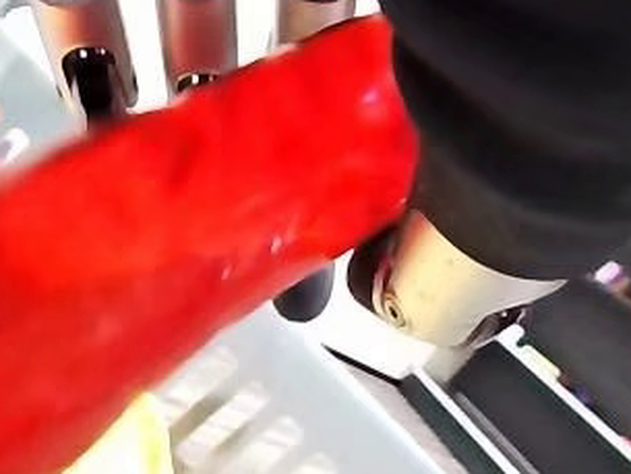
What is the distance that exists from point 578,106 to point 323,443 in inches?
6.24

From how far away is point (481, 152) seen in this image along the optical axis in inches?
2.76

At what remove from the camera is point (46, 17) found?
112 mm

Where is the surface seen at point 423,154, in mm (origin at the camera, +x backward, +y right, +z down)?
(-83, 14, -11)

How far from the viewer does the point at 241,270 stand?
0.096 m

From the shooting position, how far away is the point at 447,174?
0.260ft

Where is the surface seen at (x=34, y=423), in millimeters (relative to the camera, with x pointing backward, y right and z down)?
(-80, -38, 25)

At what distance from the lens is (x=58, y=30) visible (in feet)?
0.375

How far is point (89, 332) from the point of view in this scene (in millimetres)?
84

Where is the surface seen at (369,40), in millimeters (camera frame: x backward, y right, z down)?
(-109, 9, -33)

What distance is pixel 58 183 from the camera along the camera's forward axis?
8.8cm

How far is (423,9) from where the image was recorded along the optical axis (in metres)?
0.062

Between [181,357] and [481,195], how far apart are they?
0.165 ft

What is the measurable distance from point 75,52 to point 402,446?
5.53 inches

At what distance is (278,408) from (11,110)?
0.422 feet

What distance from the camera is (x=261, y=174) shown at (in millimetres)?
97

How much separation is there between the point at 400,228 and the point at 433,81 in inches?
1.59
